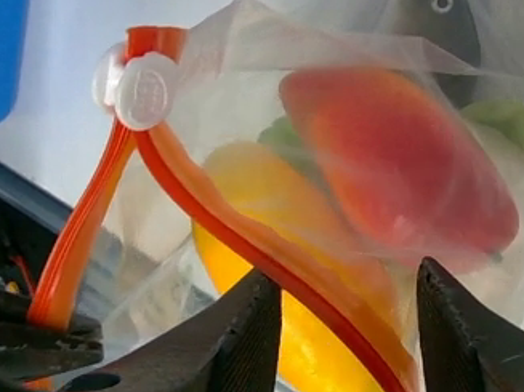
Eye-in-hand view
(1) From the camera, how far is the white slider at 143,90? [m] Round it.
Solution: 0.15 meters.
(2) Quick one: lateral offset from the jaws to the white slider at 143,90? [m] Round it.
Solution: Left by 0.04 meters.
